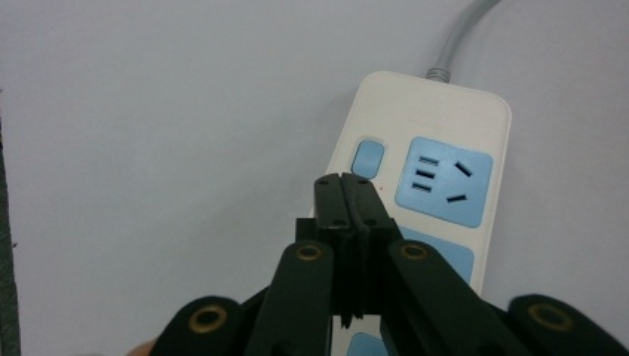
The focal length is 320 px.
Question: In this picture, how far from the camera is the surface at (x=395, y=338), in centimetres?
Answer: 7.1 centimetres

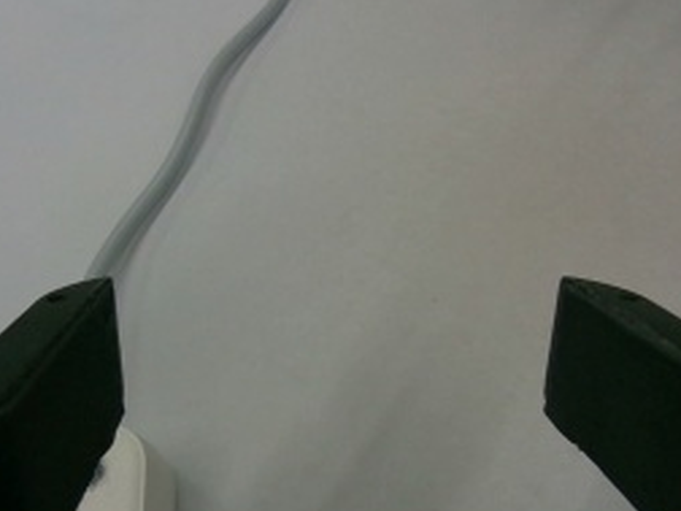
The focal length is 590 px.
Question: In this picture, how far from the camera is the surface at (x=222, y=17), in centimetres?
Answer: 31.6 centimetres

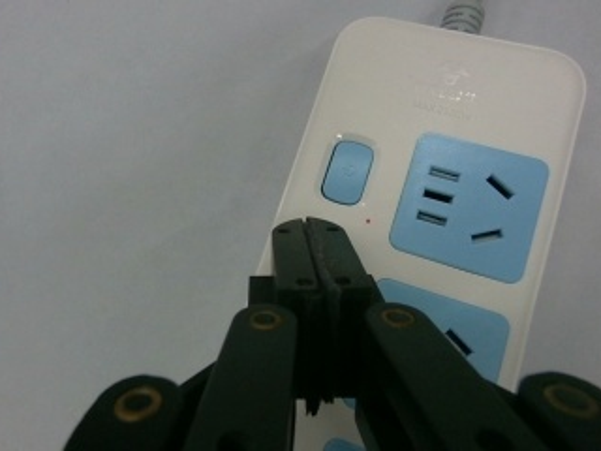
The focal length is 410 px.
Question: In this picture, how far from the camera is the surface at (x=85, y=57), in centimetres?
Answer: 16.8 centimetres

